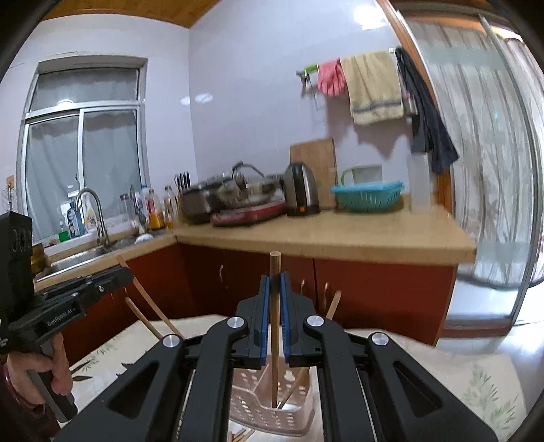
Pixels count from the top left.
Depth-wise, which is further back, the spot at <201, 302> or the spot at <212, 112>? spot at <212, 112>
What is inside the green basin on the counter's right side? The basin is teal blue, not green, and its contents can't be seen clearly.
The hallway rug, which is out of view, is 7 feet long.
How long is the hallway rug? 7 feet
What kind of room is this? It is a kitchen with a sink, a wooden counter and dark red cabinets.
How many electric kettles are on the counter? One
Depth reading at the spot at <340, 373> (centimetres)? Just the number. 5
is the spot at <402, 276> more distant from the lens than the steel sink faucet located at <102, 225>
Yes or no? no
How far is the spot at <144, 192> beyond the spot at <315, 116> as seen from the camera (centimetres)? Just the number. 30
